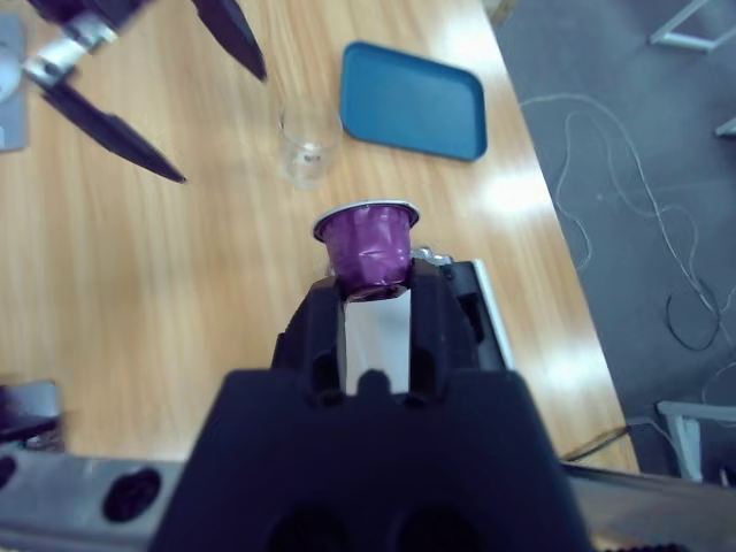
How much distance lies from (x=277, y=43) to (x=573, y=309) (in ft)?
1.951

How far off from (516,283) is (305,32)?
1.603ft

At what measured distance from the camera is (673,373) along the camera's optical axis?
157.0 cm

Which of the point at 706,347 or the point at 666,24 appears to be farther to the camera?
the point at 666,24

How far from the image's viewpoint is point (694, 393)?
62.46 inches

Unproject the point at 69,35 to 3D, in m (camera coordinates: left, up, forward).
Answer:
(0.146, 0.122, 0.153)

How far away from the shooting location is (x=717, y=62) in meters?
2.330

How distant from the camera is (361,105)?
0.503 meters

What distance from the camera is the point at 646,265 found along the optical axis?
1655mm

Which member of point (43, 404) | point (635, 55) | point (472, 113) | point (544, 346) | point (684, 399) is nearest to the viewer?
point (43, 404)

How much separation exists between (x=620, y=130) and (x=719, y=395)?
1.442 meters

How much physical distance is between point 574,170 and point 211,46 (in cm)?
169.2

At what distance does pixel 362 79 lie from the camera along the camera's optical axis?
513mm

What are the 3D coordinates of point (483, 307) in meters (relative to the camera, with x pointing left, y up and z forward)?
(-0.076, -0.011, 0.242)

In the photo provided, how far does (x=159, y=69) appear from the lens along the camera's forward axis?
0.427 m

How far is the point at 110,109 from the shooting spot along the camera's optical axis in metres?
0.400

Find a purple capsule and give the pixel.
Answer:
(368, 244)

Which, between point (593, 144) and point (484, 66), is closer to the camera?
point (484, 66)
